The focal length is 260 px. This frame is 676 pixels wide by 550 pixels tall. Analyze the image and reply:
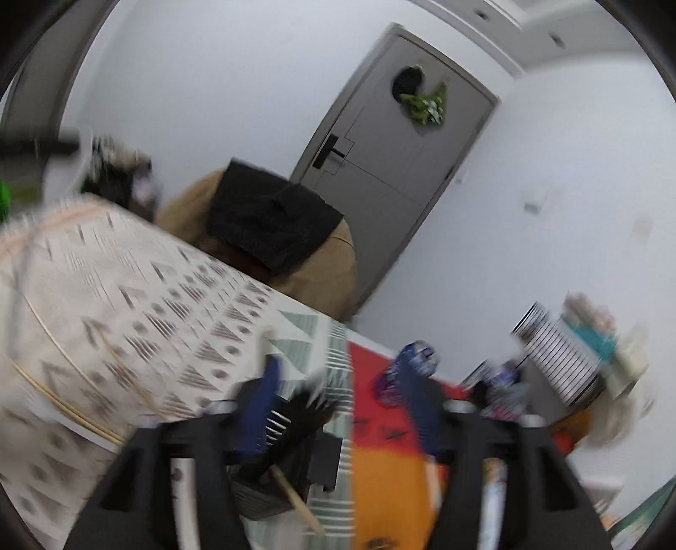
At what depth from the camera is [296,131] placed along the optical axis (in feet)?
4.419

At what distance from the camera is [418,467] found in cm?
32.0

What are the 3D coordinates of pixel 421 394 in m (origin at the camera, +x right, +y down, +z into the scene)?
(0.031, 0.039, 0.088)

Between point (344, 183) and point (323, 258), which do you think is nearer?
point (323, 258)

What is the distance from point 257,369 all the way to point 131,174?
1.773m

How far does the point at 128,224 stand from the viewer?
1.265 ft

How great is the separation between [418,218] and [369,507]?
1.671 meters

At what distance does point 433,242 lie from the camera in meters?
1.412

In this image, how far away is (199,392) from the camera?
24.7 cm

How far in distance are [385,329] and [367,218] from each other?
0.716 metres

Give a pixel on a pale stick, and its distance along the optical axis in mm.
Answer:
(296, 499), 112 mm

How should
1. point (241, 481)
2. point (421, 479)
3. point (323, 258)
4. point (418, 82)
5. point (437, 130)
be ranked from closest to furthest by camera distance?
point (241, 481), point (421, 479), point (323, 258), point (418, 82), point (437, 130)

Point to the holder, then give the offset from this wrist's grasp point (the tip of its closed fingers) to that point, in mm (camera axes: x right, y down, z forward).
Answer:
(287, 457), offset (-33, 70, 9)

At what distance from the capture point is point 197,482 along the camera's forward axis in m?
0.042

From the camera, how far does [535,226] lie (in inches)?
28.55

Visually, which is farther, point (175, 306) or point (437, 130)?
point (437, 130)

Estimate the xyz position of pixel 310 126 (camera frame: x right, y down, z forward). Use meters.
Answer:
(-0.163, -0.985, 1.335)

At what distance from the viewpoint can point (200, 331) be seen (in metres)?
0.316

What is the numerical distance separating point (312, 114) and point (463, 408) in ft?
5.417
